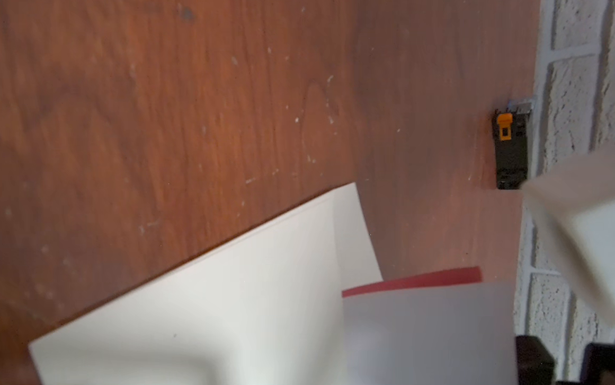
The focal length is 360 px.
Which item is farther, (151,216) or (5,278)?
(151,216)

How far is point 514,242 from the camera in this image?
47.8 centimetres

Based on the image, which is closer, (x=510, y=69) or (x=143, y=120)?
(x=143, y=120)

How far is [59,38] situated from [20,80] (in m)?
0.011

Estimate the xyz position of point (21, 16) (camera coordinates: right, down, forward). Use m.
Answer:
(-0.052, -0.030, 0.059)

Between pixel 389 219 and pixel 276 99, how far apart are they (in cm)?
9.7

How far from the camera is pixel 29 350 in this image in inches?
2.21

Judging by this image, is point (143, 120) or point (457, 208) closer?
point (143, 120)

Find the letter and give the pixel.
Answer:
(430, 378)

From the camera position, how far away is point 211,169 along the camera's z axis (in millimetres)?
95

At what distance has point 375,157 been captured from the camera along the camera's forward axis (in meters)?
0.177

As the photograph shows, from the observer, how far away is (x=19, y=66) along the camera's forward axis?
5.8cm

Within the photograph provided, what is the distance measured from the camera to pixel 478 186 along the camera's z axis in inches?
13.03

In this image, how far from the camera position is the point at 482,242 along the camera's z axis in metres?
0.352

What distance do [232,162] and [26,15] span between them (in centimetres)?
5.6

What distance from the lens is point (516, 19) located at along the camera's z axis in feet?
1.302

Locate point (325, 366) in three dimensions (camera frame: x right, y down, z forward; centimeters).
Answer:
(0.7, 6.6, 14.2)

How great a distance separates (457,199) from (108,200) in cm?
25.9
